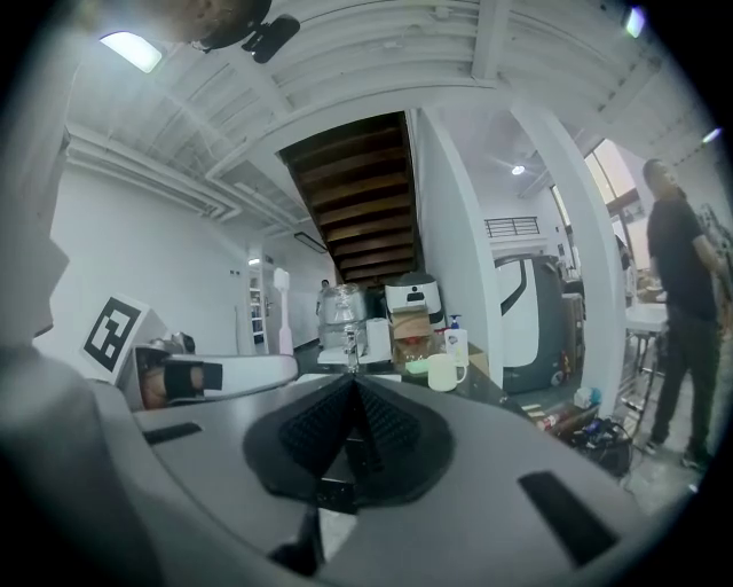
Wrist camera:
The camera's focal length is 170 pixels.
**Question:** distance camera the point at (226,185)
I need it in m.
**Answer:** About 1.47m from the camera.

**Question:** Estimate depth: the point at (497,274). I need it in m.
**Answer:** Depth: 1.08m.

**Question:** Depth of the point at (272,338) from the viewer (m)?
**Answer:** I'd estimate 2.47m.

**Question:** Estimate how far from the lens the point at (415,135) is. I need it in m.
**Answer:** 1.47m, roughly.

**Question:** Compute the depth of the point at (251,232) in camera coordinates. I need it in m.
**Answer:** Its depth is about 2.53m.

